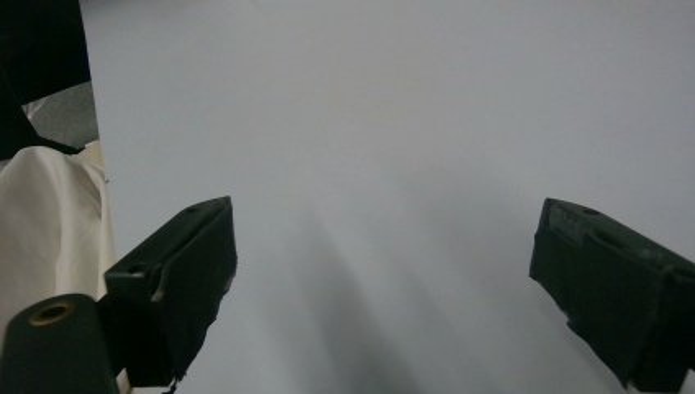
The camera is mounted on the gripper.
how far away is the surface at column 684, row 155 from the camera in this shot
About 16.1 centimeters.
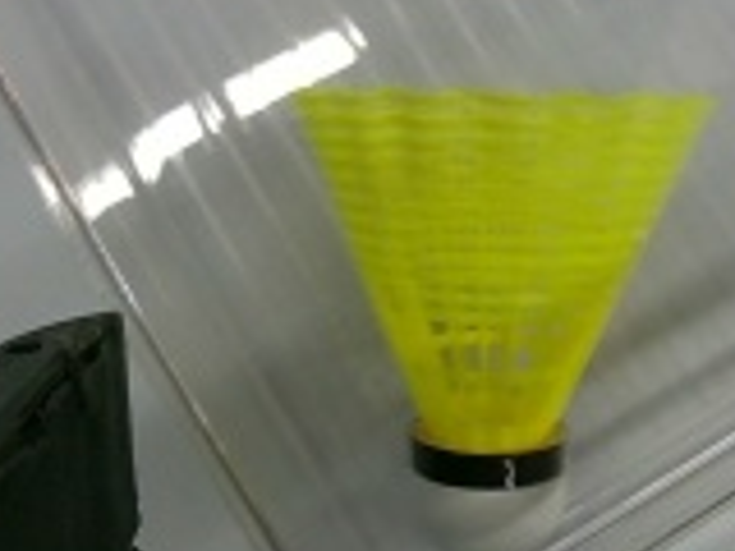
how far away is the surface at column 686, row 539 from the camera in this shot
About 18.5 centimeters.
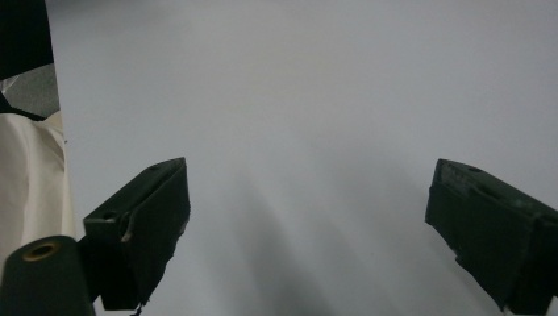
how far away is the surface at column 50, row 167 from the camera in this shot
About 24.1 centimeters.
